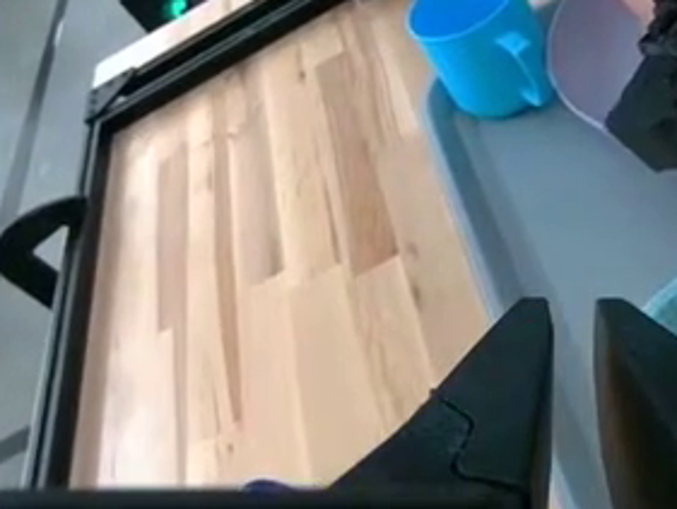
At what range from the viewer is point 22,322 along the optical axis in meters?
2.48

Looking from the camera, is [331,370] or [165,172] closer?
[331,370]

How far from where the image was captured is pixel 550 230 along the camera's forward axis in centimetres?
48.5

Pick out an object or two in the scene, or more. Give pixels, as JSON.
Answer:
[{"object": "blue cup", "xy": [475, 30]}]

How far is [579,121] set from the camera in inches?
20.70

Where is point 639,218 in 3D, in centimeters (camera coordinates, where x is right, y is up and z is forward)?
(18.3, 2.1, 45.1)

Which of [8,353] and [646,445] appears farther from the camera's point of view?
[8,353]

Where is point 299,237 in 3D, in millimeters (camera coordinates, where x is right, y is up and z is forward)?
(-27, 14, 627)

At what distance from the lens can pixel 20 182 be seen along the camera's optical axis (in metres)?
3.05

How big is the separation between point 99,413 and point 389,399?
247mm

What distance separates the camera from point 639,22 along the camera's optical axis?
0.54m

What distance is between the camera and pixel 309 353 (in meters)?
0.55

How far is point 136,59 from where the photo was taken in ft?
3.18

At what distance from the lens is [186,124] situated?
0.83m

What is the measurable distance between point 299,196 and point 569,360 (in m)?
0.30

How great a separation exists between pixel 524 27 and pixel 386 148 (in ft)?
0.54

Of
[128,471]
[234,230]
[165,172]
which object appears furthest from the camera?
[165,172]

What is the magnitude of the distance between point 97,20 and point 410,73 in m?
3.29
